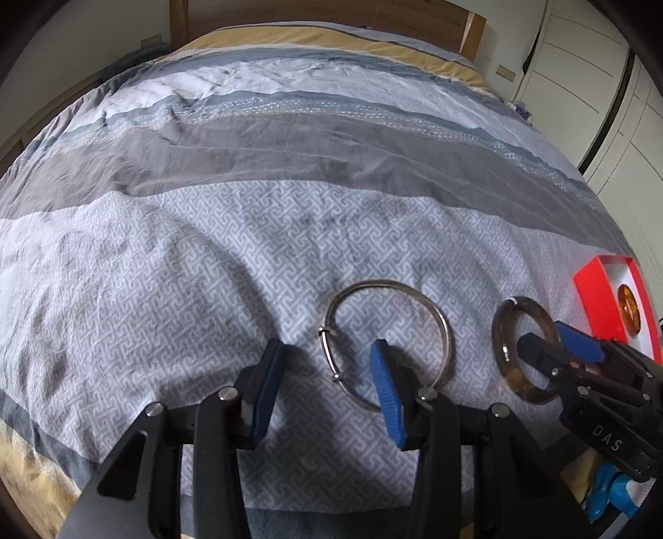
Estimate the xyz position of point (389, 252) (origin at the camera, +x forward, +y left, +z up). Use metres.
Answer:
(0.141, -0.035, 0.015)

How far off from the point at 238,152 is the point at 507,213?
0.791 ft

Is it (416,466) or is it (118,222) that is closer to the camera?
(416,466)

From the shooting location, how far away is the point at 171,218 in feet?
0.441

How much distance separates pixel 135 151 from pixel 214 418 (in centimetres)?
26.9

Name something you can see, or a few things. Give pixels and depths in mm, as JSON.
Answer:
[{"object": "bed", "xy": [289, 215], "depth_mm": 144}]

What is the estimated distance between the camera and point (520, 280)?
0.146m

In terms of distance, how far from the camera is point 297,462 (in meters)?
0.080

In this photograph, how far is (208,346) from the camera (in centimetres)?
10.0

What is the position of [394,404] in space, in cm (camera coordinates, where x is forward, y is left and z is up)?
(7.4, -2.2, -4.1)

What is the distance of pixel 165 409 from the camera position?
64mm

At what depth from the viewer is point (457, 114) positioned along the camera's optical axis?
356 millimetres

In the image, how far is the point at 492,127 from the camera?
0.365 metres

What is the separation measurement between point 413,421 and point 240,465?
68 mm

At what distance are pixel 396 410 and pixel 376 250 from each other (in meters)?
0.090

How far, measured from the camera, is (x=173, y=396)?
0.086 meters

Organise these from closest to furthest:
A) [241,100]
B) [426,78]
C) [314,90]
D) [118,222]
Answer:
[118,222] → [241,100] → [314,90] → [426,78]

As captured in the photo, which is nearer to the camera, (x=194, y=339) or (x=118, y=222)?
(x=194, y=339)
